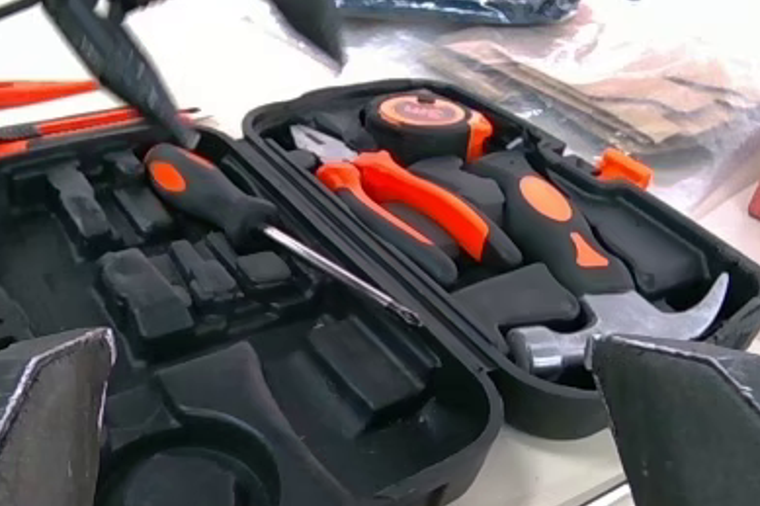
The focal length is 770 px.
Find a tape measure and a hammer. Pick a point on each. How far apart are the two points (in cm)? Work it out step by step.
Tape measure: at (417, 126), depth ≈ 37.5 cm
Hammer: at (551, 229), depth ≈ 32.1 cm
Gap across the image ≈ 7.5 cm
Depth gap = 37.5 − 32.1 = 5.4 cm
Total distance = √(gap across the image² + depth gap²) = √(7.5² + 5.4²) = 9.2 cm
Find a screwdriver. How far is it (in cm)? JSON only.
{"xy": [190, 184], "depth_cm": 33.3}
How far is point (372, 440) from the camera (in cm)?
25.6
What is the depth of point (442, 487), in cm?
22.1
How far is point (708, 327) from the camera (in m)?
0.294
